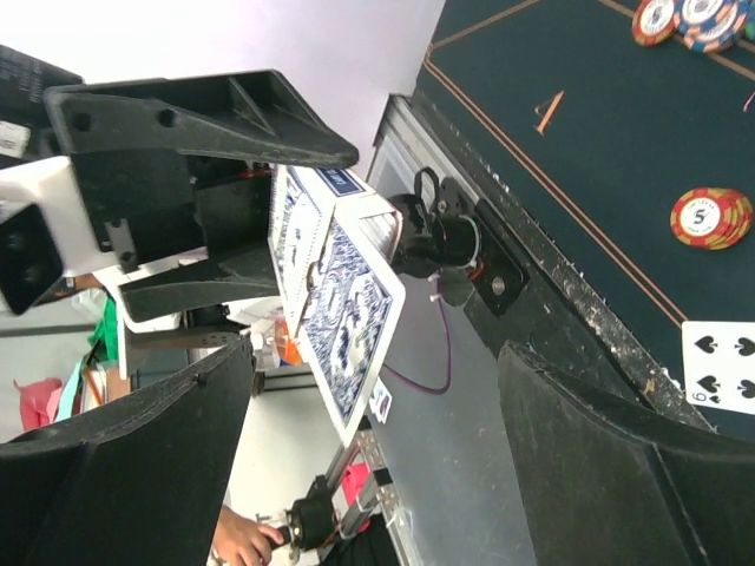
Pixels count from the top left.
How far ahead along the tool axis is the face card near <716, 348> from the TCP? 10.2 cm
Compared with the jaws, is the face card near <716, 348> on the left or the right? right
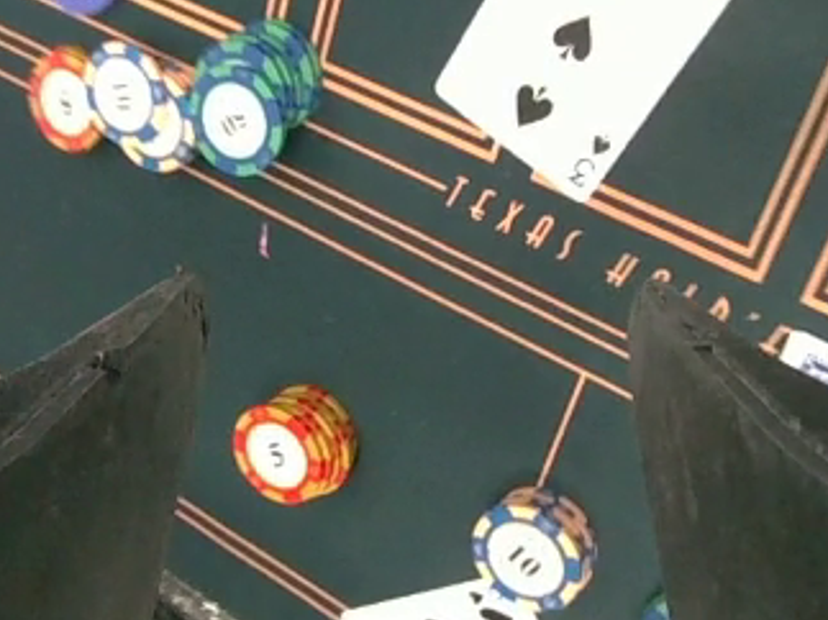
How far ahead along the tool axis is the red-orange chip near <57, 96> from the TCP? 20.5 cm
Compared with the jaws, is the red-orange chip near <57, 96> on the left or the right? left
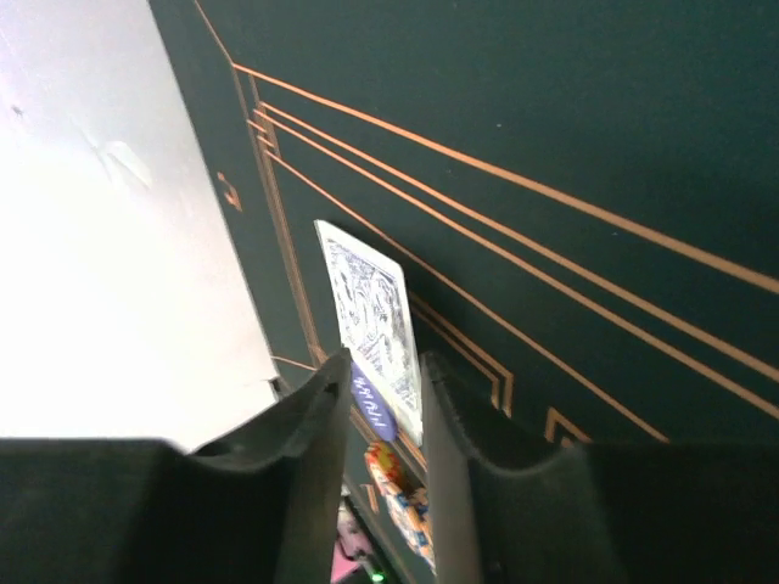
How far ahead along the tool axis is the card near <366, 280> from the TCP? 3.6 cm
